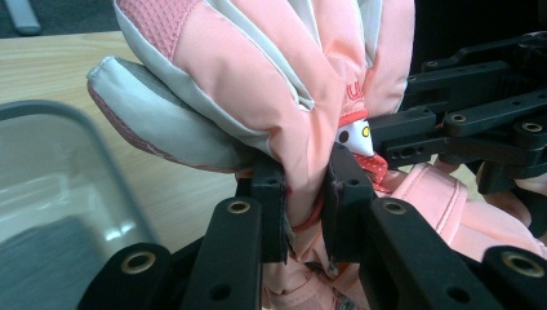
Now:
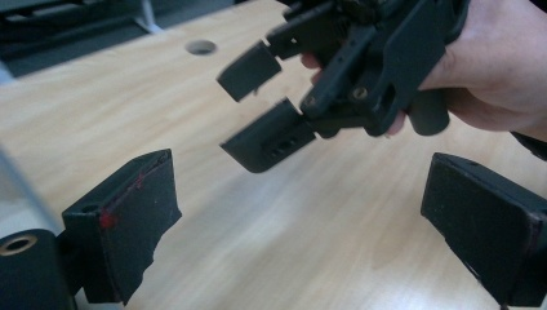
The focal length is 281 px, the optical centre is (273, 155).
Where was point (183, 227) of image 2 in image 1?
hidden
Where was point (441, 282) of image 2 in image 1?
out of view
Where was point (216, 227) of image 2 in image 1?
hidden
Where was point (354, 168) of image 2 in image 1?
hidden
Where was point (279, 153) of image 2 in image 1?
moved
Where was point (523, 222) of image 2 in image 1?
on the gripper
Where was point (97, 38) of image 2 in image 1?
out of view
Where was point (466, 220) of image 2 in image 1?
on the gripper
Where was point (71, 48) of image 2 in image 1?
out of view
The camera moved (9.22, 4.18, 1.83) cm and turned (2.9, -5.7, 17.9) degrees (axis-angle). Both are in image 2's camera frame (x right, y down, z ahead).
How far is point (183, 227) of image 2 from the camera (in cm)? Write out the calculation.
In image 1: hidden, so can't triangulate
Depth by eye ≈ 25.7 cm
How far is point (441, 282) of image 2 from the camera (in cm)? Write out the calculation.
In image 1: out of view, so can't triangulate
Depth by eye ≈ 24.8 cm
